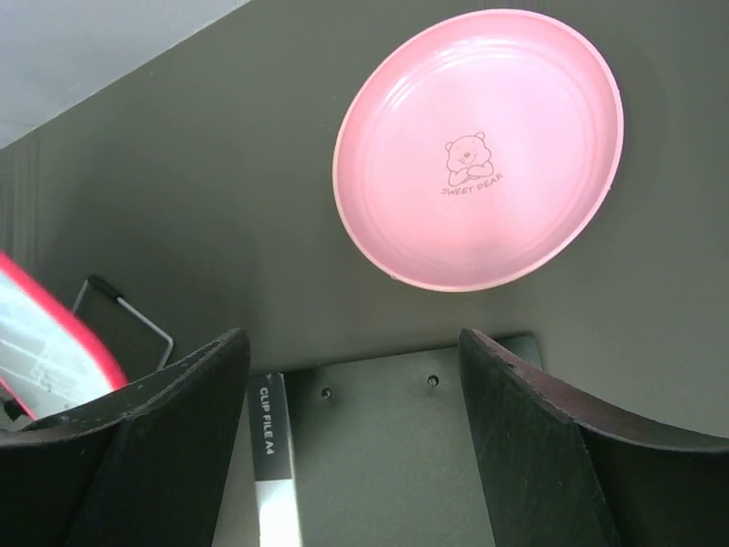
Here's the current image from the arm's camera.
Q: Not the length, the width: how wide is the pink plate at 480,141 in inches? Format: JSON
A: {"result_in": 7.7}
